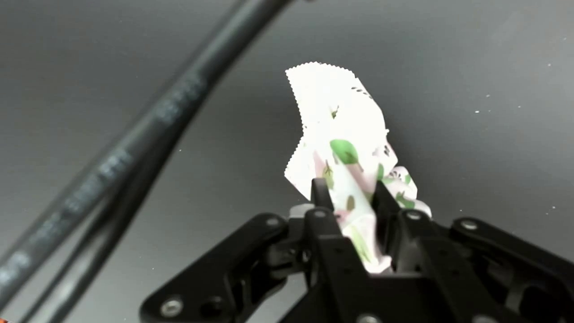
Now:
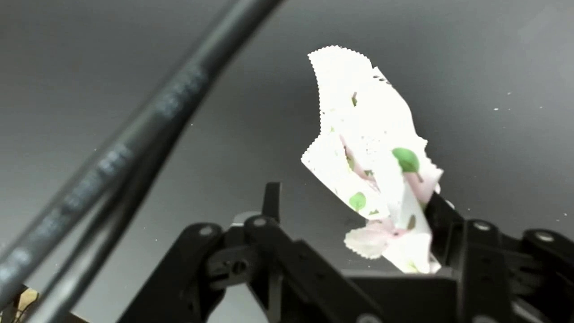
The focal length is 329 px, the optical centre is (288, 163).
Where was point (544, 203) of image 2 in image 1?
[531, 199]
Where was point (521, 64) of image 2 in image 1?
[495, 67]
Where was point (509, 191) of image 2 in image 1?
[496, 190]
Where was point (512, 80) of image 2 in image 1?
[487, 83]
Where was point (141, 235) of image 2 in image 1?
[133, 265]
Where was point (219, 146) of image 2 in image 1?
[206, 169]
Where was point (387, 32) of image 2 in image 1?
[361, 46]
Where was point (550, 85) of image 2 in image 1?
[525, 84]
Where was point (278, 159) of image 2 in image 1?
[266, 178]
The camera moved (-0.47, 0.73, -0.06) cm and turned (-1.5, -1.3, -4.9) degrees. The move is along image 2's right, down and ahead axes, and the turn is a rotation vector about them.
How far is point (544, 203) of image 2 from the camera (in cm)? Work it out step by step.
Same point in image 1: (531, 199)
Lens distortion: small
Corrected for the turn = (531, 199) rotated by (1.5, 1.3, 4.9) degrees = (538, 212)
Shift in y = 212 - 203 = 9 px, too small to triangulate
Estimated depth ~ 26.5 cm
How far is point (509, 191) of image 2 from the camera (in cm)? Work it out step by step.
Same point in image 1: (496, 190)
Lens distortion: small
Corrected for the turn = (496, 190) rotated by (1.5, 1.3, 4.9) degrees = (503, 200)
Shift in y = 200 - 191 = 9 px, too small to triangulate
Estimated depth ~ 26.7 cm
